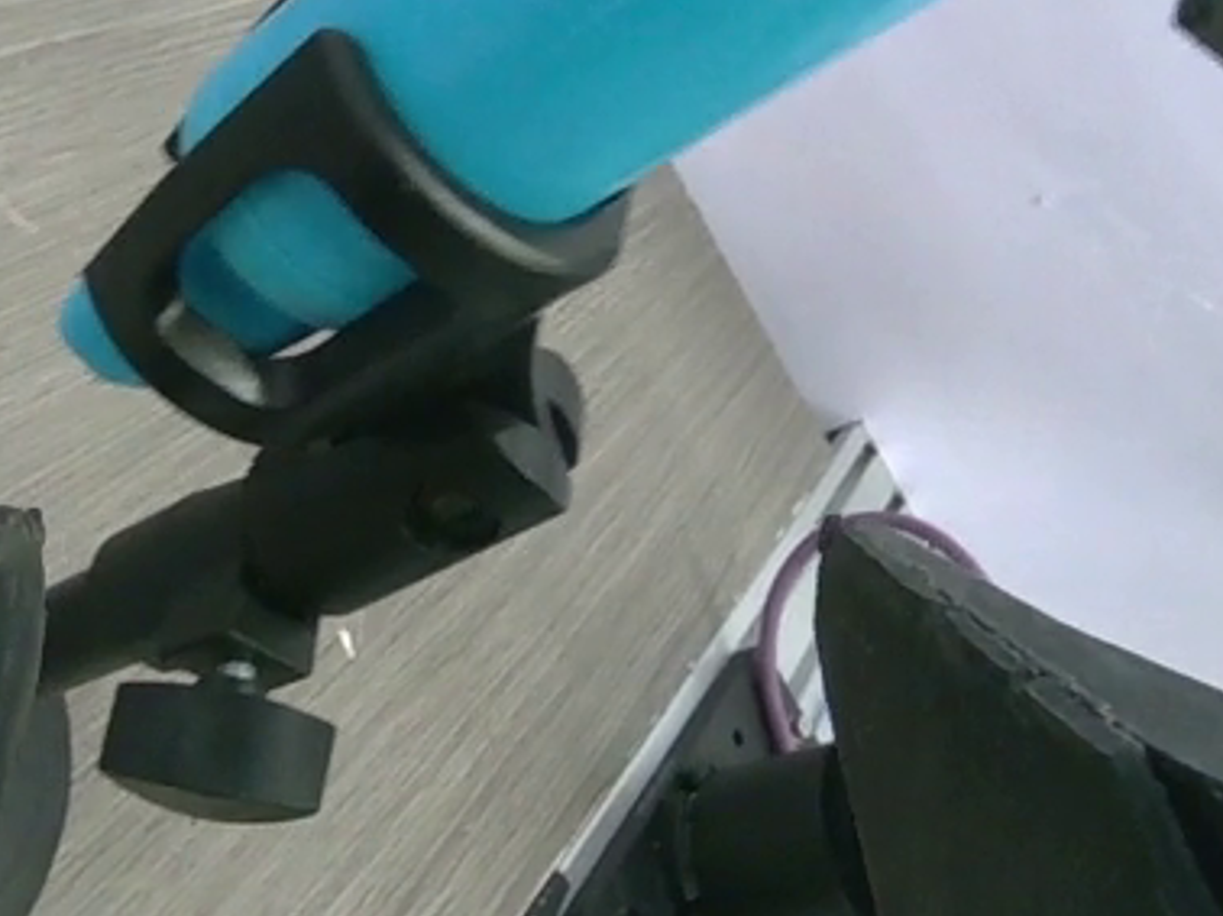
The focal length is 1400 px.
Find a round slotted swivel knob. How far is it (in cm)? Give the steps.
Pixel: (215, 752)
Edges: (109, 728), (325, 771)
Apparent size = sqrt((325 - 109)^2 + (771 - 728)^2) = 220 px
True size ≈ 2.7 cm
Depth = focal length * true size / apparent size = 1400 * 2.7 / 220 = 17.2 cm
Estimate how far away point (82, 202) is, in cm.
38.4
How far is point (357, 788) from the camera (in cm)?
37.6
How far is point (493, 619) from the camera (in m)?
0.445
